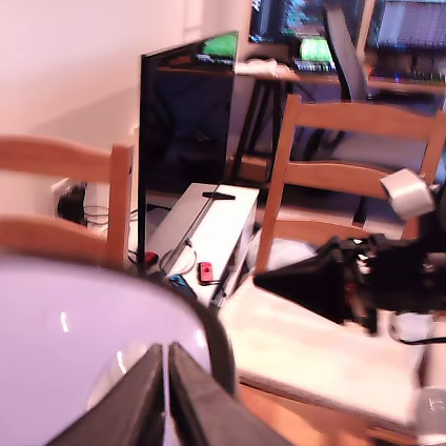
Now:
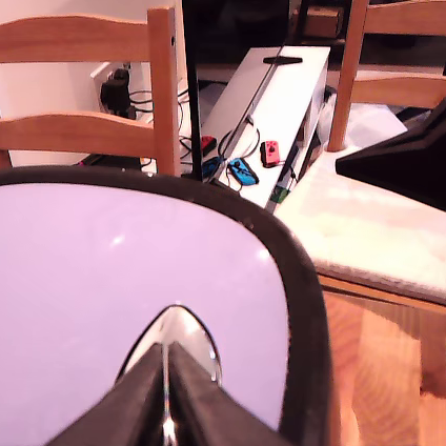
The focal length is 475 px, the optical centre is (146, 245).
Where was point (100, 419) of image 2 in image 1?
on the gripper
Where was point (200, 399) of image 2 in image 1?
on the gripper
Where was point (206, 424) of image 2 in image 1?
on the gripper
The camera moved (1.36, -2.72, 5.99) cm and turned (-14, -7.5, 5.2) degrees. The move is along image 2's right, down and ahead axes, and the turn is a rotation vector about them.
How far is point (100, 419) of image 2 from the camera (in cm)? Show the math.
Match in image 1: it moves with the camera, so can't triangulate
Estimated depth ≈ 9.0 cm
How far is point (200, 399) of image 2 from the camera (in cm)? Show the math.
Match in image 1: it moves with the camera, so can't triangulate
Estimated depth ≈ 9.7 cm
